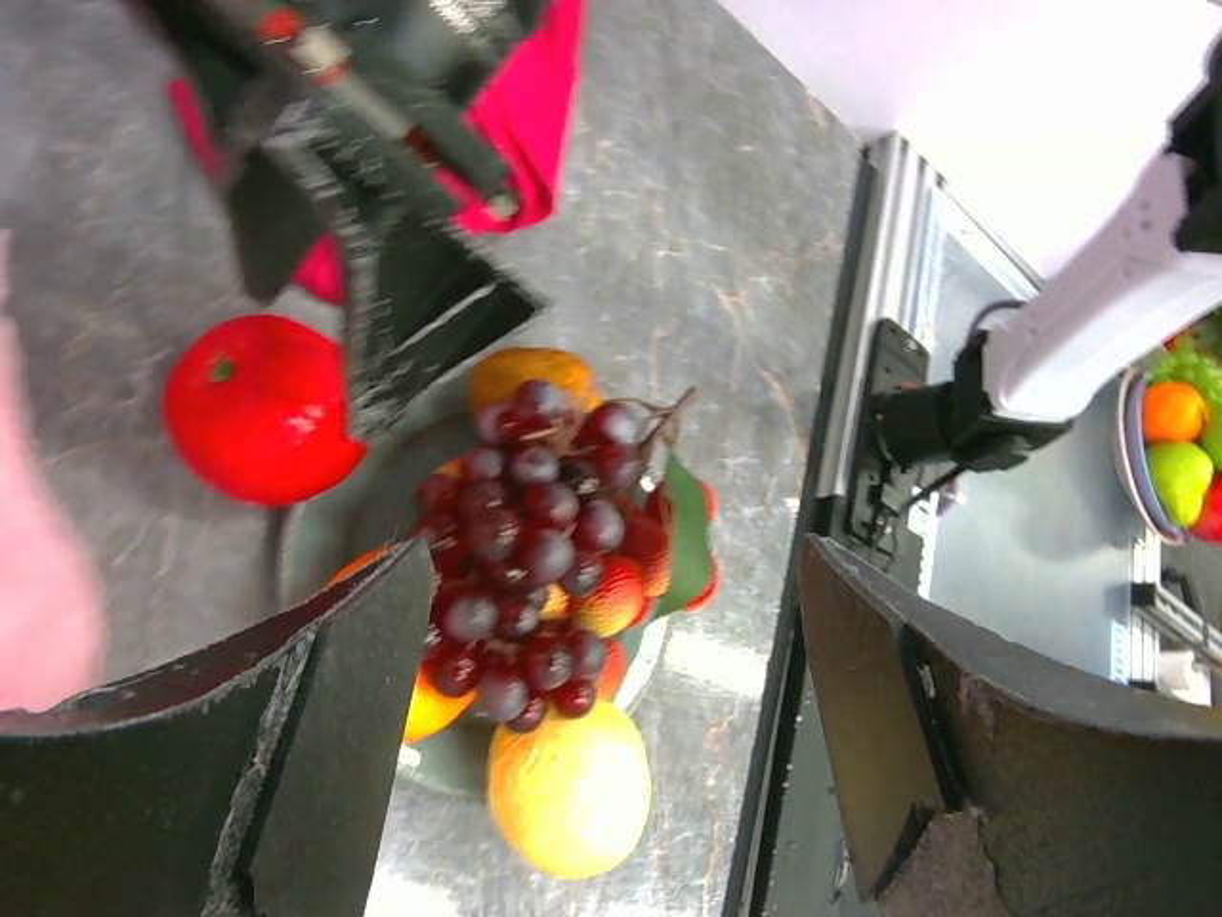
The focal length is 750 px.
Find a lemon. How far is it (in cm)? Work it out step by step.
Location: (569, 784)
Edges: (550, 713), (592, 875)
Span in pixels = sqrt((592 - 550)**2 + (875 - 713)**2) = 167 px
Real span ~ 7.3 cm
Distance from the camera = focal length * real span / span in pixels = 750 * 7.3 / 167 = 32.8 cm
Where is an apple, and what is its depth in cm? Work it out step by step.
Location: (1180, 467)
Edges: (1179, 444), (1179, 524)
Span in pixels = 524 - 444 = 80 px
Real span ~ 9.0 cm
Distance from the camera = focal length * real span / span in pixels = 750 * 9.0 / 80 = 84.4 cm
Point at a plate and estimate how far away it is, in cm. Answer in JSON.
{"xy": [363, 514], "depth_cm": 35.4}
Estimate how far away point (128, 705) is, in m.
0.067
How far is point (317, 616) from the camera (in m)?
0.101
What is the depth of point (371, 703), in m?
0.111
